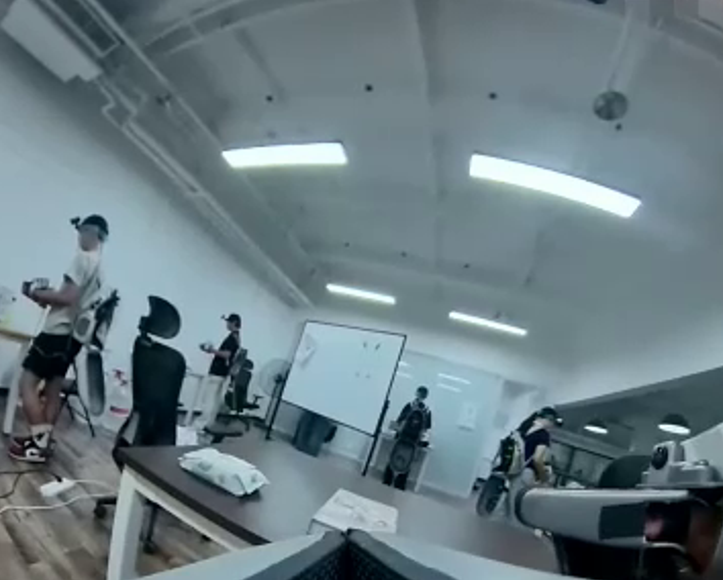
How far is the surface at (x=456, y=182) from me, looking through this camera (centimetres)? Leave out the unit.
358

The surface at (x=411, y=301) from the surface at (x=519, y=458), distance (centimetres)? Leave out the unit.
398

How far away from the viewer does the surface at (x=511, y=223) sit (centimetres)? Leave out the unit.
383

